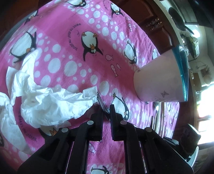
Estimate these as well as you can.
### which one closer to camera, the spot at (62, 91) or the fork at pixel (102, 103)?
spot at (62, 91)

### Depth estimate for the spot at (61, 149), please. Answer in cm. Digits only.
4.3

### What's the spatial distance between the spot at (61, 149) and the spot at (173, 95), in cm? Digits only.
17.6

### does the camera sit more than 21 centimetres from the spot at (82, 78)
no

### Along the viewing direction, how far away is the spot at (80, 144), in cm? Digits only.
5.2

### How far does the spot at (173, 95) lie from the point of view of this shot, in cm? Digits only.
11.2

